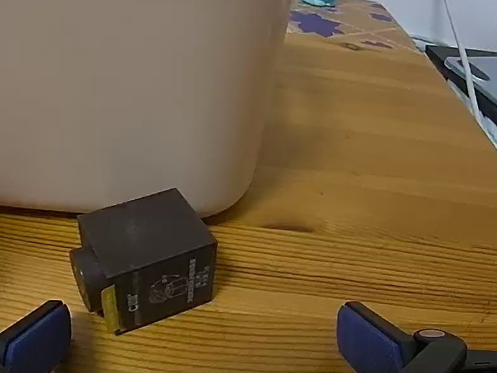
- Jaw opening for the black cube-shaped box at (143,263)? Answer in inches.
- Somewhere near 1.9 in.
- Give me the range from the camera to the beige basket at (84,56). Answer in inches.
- It's roughly 5.5 in from the lens.
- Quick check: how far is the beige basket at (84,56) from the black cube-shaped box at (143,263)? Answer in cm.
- Roughly 6.7 cm.
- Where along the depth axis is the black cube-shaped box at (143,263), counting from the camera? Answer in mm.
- 147 mm, roughly.
